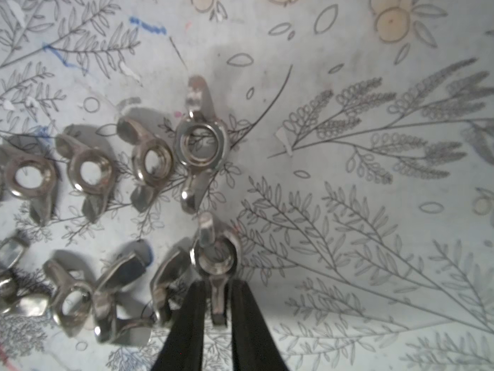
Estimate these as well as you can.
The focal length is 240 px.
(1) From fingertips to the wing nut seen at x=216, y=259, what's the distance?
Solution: 1.4 centimeters
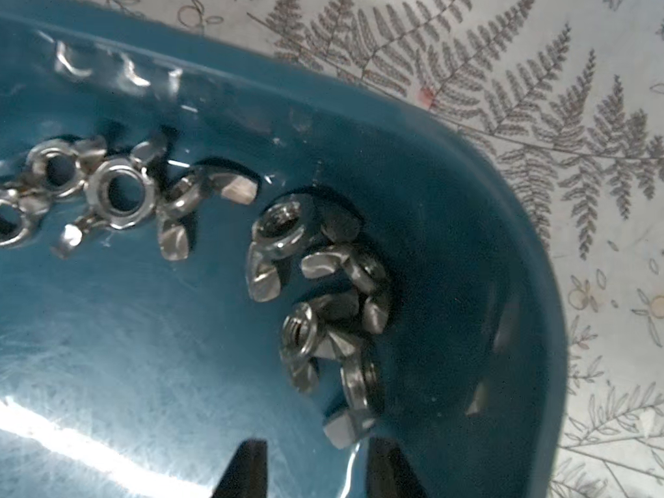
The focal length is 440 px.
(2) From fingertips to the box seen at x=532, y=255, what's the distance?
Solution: 6.0 centimeters
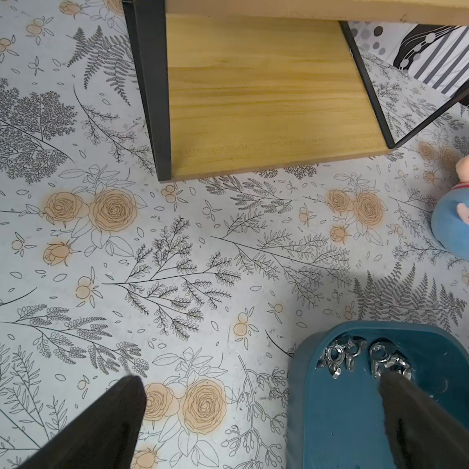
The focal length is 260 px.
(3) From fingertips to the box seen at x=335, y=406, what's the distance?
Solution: 19.5 centimeters
